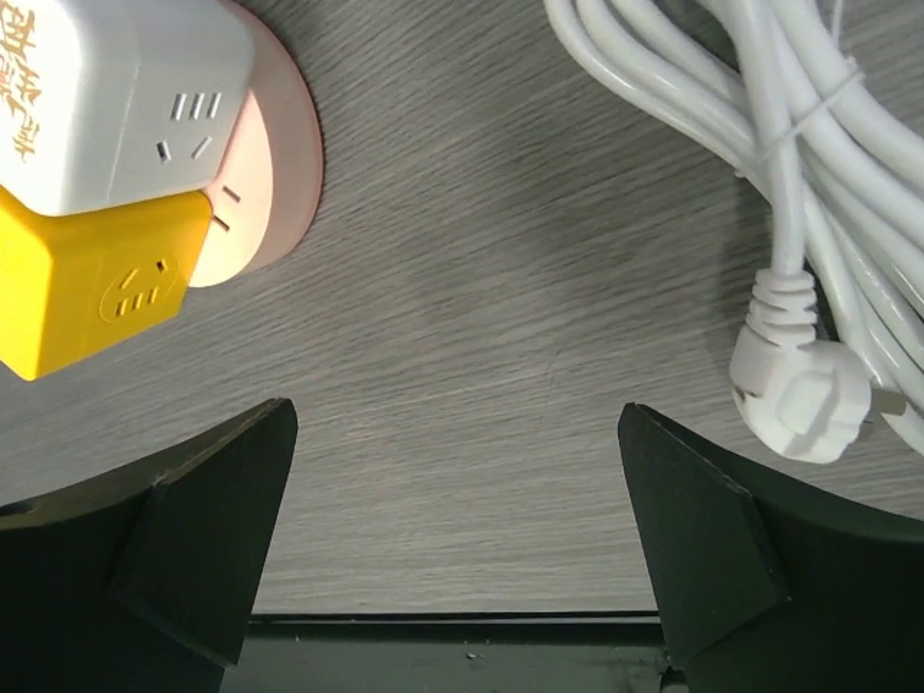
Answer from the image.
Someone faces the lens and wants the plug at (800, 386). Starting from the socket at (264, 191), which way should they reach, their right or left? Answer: left
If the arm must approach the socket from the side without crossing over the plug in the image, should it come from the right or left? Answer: left
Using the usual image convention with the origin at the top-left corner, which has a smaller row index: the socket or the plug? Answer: the socket
